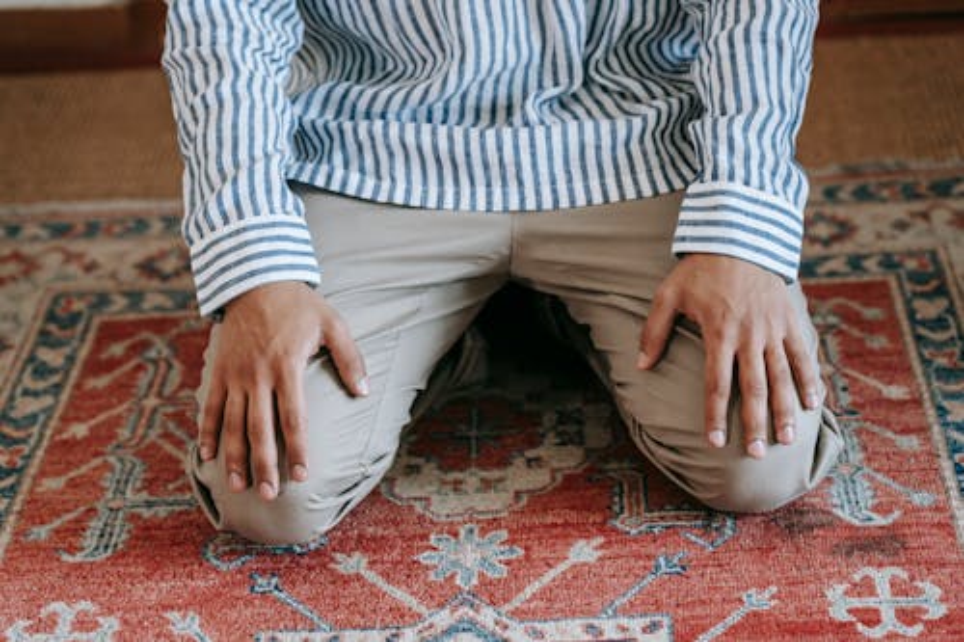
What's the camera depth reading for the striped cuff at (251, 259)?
The camera sees the striped cuff at (251, 259) at a depth of 1.72 metres.
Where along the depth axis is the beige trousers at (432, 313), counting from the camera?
The distance from the camera to the beige trousers at (432, 313) comes out to 1.83 metres.
